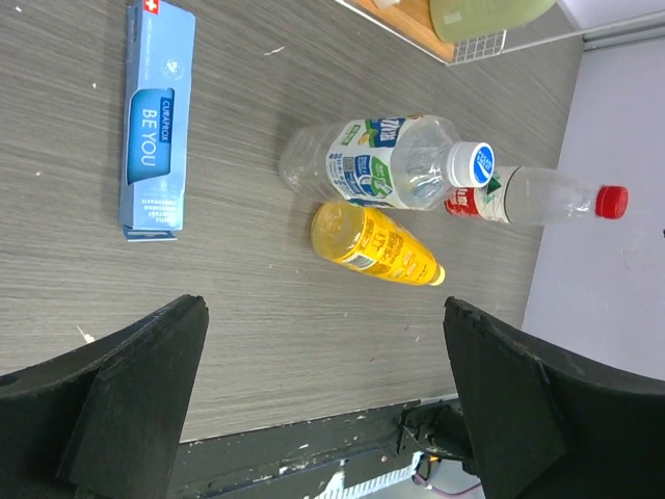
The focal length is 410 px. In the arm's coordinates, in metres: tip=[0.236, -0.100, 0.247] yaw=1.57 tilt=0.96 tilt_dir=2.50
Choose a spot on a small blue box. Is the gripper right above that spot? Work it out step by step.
Small blue box: at (160, 28)
Where the gripper would land: (147, 242)
Offset right in the picture ≈ 0.014 m
Offset up in the picture ≈ 0.150 m
Picture right, in the arm's axes = (cos(yaw), sin(yaw)) = (cos(1.57), sin(1.57)) = (0.001, 1.000)
Picture up, in the arm's axes = (-sin(yaw), cos(yaw)) = (-1.000, 0.001)
Move = offset right * picture right + offset up * picture up = 0.014 * (0.001, 1.000) + 0.150 * (-1.000, 0.001) = (-0.150, 0.014) m
New position = tip + move = (0.236, -0.100) + (-0.150, 0.014) = (0.086, -0.086) m
Length of the move = sqrt((-0.150)^2 + 0.014^2) = 0.151 m
Lined up (within 0.02 m)? 0.151 >= 0.02, so no
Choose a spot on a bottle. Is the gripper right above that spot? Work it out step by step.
Bottle: at (389, 161)
Where the gripper would land: (147, 242)
Offset right in the picture ≈ 0.127 m
Offset up in the picture ≈ 0.059 m
Picture right, in the arm's axes = (cos(yaw), sin(yaw)) = (cos(1.57), sin(1.57)) = (0.001, 1.000)
Picture up, in the arm's axes = (-sin(yaw), cos(yaw)) = (-1.000, 0.001)
Move = offset right * picture right + offset up * picture up = 0.127 * (0.001, 1.000) + 0.059 * (-1.000, 0.001) = (-0.059, 0.127) m
New position = tip + move = (0.236, -0.100) + (-0.059, 0.127) = (0.177, 0.027) m
Length of the move = sqrt((-0.059)^2 + 0.127^2) = 0.140 m
Lined up (within 0.02 m)? 0.140 >= 0.02, so no
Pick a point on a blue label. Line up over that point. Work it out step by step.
Blue label: at (151, 116)
Where the gripper would land: (147, 242)
Offset right in the picture ≈ 0.008 m
Offset up in the picture ≈ 0.091 m
Picture right, in the arm's axes = (cos(yaw), sin(yaw)) = (cos(1.57), sin(1.57)) = (0.001, 1.000)
Picture up, in the arm's axes = (-sin(yaw), cos(yaw)) = (-1.000, 0.001)
Move = offset right * picture right + offset up * picture up = 0.008 * (0.001, 1.000) + 0.091 * (-1.000, 0.001) = (-0.091, 0.008) m
New position = tip + move = (0.236, -0.100) + (-0.091, 0.008) = (0.145, -0.092) m
Length of the move = sqrt((-0.091)^2 + 0.008^2) = 0.091 m
Lined up already (within 0.02 m)? 0.091 >= 0.02, so no
